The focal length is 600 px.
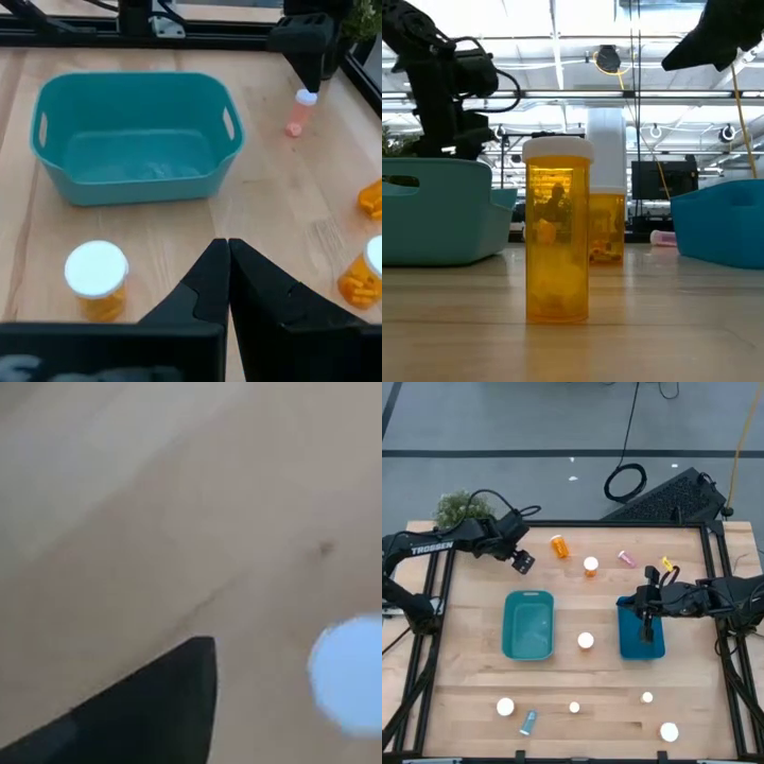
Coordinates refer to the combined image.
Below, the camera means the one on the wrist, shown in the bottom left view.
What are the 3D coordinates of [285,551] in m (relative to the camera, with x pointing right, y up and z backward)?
(0.031, 0.007, -0.194)

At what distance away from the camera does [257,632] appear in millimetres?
196

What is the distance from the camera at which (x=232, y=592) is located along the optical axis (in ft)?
0.651

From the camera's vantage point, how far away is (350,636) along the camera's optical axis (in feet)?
0.427

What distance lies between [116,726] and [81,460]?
0.152 meters

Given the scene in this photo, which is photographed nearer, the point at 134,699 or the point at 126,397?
the point at 134,699

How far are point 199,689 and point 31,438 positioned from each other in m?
0.149

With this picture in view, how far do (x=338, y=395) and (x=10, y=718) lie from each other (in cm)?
15.5

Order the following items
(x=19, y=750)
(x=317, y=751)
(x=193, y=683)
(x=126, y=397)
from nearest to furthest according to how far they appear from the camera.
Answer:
(x=19, y=750), (x=193, y=683), (x=317, y=751), (x=126, y=397)

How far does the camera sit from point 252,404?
7.80 inches

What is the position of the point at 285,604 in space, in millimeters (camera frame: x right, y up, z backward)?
(31, -11, -194)

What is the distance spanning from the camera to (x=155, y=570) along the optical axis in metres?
0.206

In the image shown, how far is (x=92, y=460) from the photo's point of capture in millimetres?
213

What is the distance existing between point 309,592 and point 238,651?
0.031 m

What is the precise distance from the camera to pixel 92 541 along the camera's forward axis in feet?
0.695

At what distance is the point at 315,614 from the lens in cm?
19.1
